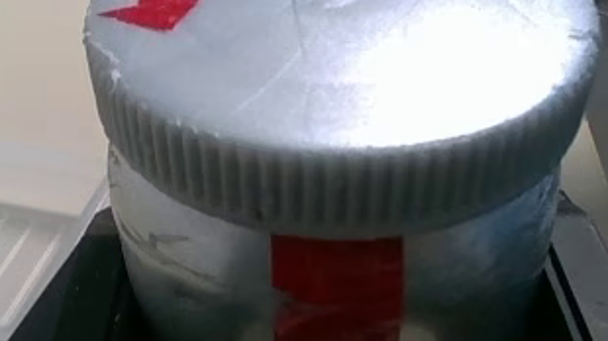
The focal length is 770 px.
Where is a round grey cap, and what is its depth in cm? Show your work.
Position in the image: (320, 65)
Opposite edges: (91, 66), (593, 66)
Size in the image = 593 − 91 = 502 px
Physical size ≈ 4.9 cm
Depth = focal length × physical size ÷ size in the image = 770 × 4.9 ÷ 502 = 7.5 cm
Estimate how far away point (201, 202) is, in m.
0.072
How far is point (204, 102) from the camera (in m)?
0.070
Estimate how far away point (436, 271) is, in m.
0.076
